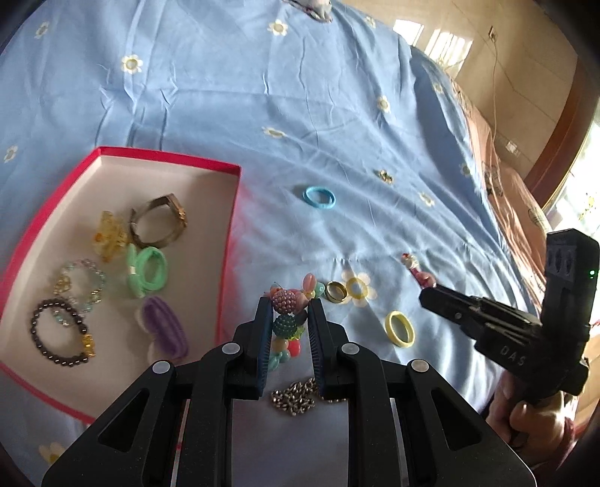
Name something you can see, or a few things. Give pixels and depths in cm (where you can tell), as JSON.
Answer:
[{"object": "colourful beaded bracelet", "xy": [286, 318]}, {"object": "yellow clip", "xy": [109, 235], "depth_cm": 15.6}, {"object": "watch", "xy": [159, 221], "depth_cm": 20.8}, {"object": "red box", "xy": [224, 239]}, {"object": "gold ring", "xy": [335, 292]}, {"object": "silver chain", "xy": [296, 397]}]

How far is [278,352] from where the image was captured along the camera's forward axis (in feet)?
0.388

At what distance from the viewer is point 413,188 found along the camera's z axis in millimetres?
436

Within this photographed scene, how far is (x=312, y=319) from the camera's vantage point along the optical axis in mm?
102

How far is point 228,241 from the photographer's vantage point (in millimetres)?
188

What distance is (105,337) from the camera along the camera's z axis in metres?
0.123

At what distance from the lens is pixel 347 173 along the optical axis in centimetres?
35.1

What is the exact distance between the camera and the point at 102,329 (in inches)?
4.95

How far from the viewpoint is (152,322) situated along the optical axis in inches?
5.40

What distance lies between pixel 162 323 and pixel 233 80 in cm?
45.2

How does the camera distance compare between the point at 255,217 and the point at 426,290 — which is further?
the point at 255,217

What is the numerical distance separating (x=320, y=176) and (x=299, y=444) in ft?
1.028

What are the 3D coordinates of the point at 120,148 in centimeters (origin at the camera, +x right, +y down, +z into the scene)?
(-21.9, -12.8, 22.1)

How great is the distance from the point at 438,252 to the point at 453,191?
365mm

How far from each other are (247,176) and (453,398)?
0.300m

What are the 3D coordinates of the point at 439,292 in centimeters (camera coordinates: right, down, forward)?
(12.1, 3.7, 15.5)

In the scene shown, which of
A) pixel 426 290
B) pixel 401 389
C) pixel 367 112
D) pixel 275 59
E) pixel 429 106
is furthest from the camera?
pixel 429 106

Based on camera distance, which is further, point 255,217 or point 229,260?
point 255,217
